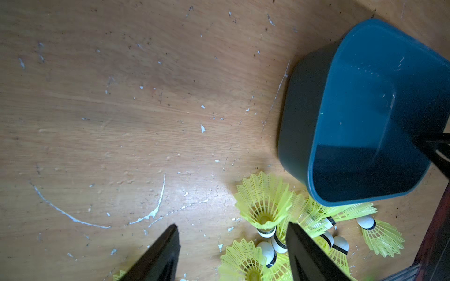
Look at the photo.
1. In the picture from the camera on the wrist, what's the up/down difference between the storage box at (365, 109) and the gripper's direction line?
up 1.9cm
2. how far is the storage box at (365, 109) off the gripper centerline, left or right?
right 21.3cm
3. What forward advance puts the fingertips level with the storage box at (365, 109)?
17.8cm
